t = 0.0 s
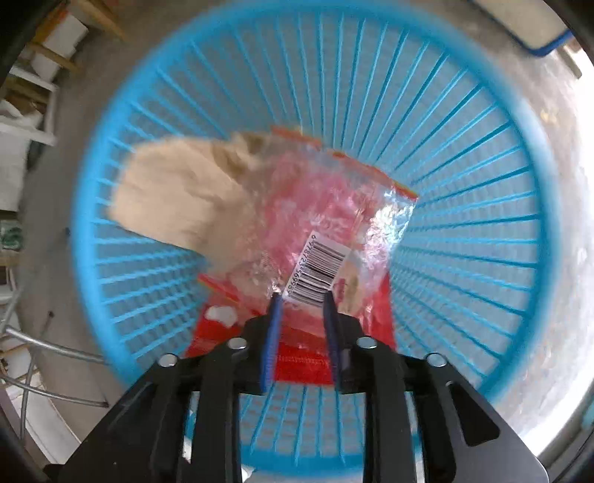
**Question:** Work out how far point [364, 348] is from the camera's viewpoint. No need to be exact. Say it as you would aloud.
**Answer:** sixty-eight millimetres

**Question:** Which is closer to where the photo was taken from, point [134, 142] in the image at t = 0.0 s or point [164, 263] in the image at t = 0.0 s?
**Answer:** point [134, 142] in the image at t = 0.0 s

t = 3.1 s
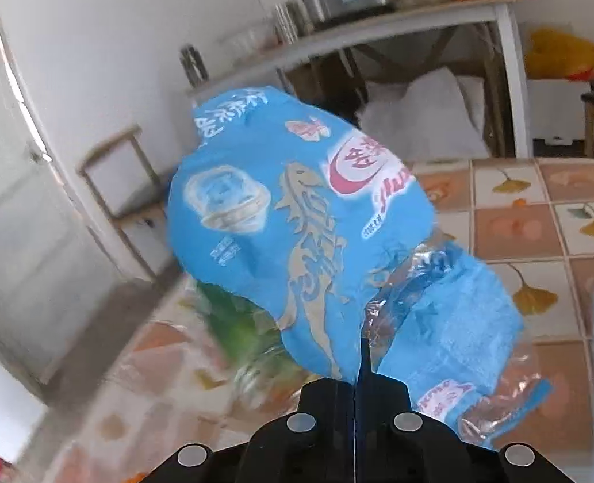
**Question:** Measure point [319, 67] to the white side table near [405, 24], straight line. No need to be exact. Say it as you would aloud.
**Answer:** one thousand seventy-seven millimetres

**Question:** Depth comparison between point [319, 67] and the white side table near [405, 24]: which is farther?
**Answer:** point [319, 67]

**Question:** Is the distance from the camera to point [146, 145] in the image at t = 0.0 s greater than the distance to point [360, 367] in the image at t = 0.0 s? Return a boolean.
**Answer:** true

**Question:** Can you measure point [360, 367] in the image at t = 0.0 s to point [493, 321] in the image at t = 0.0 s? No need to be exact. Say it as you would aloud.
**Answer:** ninety-six millimetres

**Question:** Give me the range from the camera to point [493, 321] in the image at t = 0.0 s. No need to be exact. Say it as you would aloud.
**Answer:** ninety-three millimetres

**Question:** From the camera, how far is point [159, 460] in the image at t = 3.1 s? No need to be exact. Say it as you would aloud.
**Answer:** two hundred fifty-nine millimetres

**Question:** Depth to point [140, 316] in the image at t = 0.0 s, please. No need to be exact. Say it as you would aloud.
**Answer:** ninety-seven millimetres

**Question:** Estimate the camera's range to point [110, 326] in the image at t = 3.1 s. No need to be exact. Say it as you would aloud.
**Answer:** one thousand five hundred forty-five millimetres

